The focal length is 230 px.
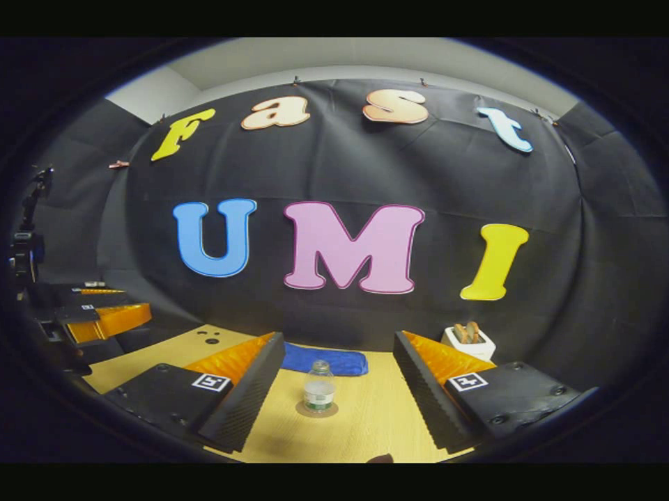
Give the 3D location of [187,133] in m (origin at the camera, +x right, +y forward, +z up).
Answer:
(-0.631, 0.724, 0.608)

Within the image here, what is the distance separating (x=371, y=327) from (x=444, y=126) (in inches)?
33.81

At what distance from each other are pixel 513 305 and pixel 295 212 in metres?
0.916

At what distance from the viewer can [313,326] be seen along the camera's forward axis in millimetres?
757

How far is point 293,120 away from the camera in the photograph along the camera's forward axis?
2.321 ft

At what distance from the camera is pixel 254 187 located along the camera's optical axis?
2.383 ft

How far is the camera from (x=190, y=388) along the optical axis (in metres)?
0.059

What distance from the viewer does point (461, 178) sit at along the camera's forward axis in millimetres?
658

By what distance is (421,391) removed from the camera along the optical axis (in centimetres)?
8.2

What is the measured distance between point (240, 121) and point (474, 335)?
4.142 feet

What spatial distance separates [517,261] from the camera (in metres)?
0.667

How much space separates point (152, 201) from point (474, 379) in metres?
1.103

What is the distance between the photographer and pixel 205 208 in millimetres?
740

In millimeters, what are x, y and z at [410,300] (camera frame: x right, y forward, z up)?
(256, 720, -186)
